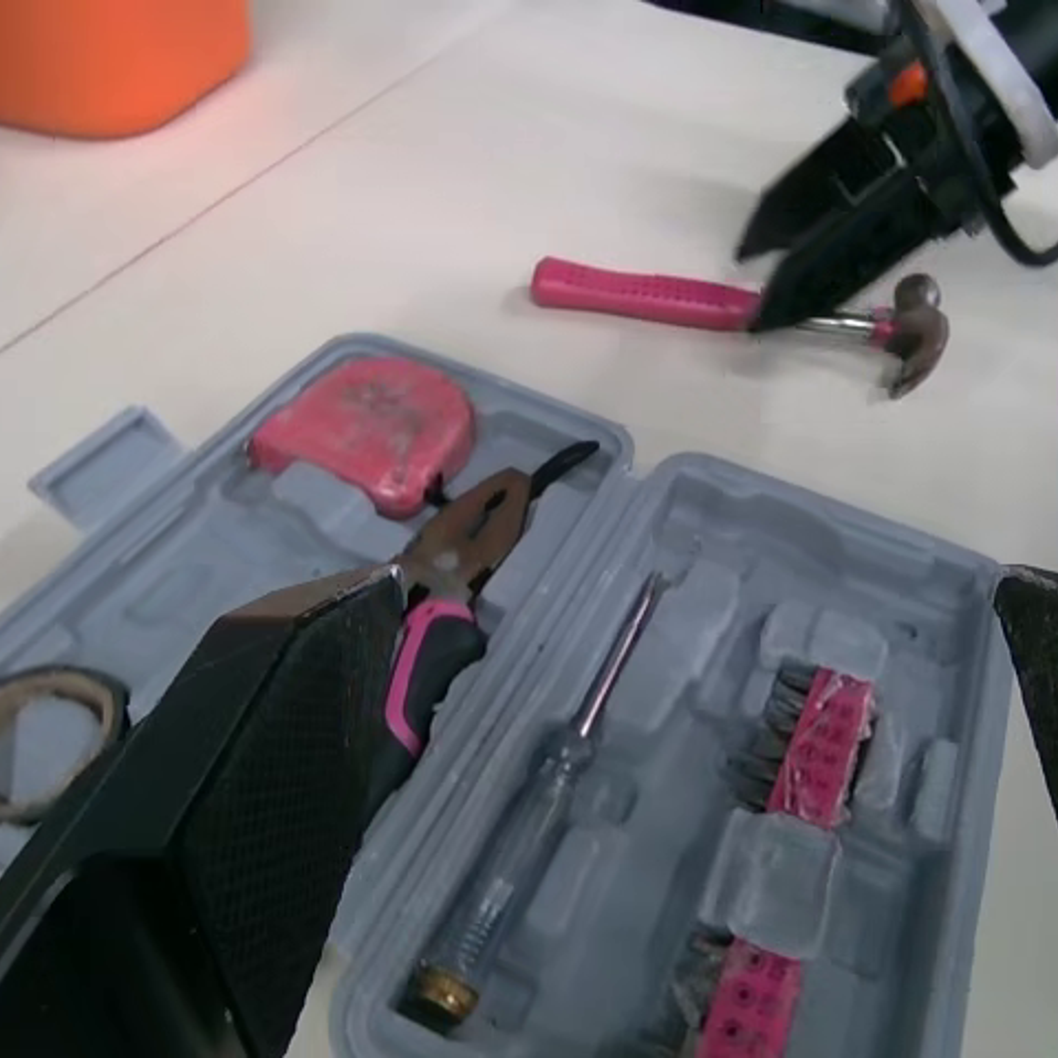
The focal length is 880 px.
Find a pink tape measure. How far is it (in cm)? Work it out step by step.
Position in the image: (366, 422)
Endpoints: (293, 397), (466, 463)
Size in the image = √((466 - 293)² + (463 - 397)²) = 185 px
Real size ≈ 6.2 cm
Depth = focal length × real size / size in the image = 880 × 6.2 / 185 = 29.5 cm
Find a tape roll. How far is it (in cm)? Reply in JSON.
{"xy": [14, 739], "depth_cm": 21.1}
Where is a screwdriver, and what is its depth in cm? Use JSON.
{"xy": [556, 761], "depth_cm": 21.9}
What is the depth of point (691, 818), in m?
0.21
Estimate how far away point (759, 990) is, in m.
0.18
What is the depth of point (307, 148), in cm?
45.0
